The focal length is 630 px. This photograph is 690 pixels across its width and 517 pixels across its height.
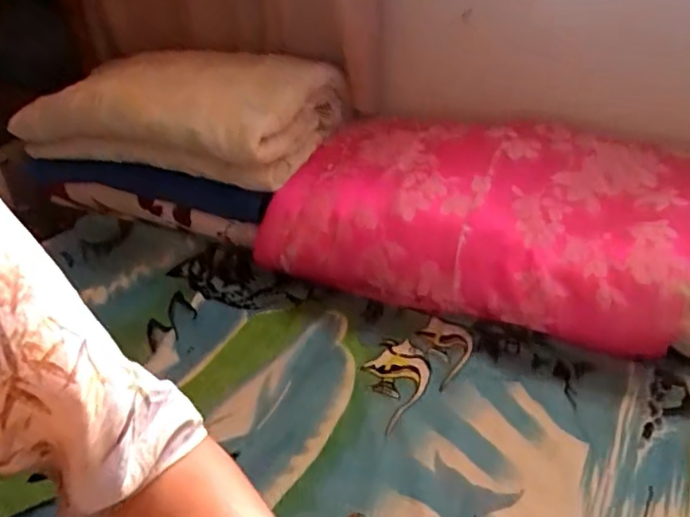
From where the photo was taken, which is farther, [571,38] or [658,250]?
[571,38]

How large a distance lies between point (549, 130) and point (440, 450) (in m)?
0.501

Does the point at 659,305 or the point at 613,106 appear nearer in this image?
the point at 659,305

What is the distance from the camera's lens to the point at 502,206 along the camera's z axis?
0.823 m

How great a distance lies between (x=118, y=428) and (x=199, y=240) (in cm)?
70.3

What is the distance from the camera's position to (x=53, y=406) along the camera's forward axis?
296 millimetres

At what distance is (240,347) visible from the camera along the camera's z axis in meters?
0.843

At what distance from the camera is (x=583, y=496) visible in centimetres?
63.8

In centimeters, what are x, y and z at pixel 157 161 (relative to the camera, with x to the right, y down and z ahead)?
(-29.0, -14.9, 96.6)

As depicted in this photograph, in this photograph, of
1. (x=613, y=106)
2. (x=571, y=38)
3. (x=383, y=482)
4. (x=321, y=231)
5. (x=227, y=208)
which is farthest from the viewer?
(x=613, y=106)

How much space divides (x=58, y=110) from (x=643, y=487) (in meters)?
0.996

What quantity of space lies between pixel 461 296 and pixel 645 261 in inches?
8.67

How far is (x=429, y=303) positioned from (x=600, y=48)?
56.6 centimetres

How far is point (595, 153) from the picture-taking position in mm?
866

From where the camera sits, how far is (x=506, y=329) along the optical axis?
80.9cm

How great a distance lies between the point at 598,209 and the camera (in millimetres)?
791

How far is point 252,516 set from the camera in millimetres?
362

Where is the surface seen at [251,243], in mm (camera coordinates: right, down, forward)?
(-142, -22, 948)

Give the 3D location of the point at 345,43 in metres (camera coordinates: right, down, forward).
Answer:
(0.000, -0.395, 1.151)

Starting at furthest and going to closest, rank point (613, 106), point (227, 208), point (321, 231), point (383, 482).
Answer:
point (613, 106) > point (227, 208) > point (321, 231) > point (383, 482)

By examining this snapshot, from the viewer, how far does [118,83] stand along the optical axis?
1.005 meters

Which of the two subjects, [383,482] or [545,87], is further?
[545,87]

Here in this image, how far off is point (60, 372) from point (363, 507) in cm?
43.0
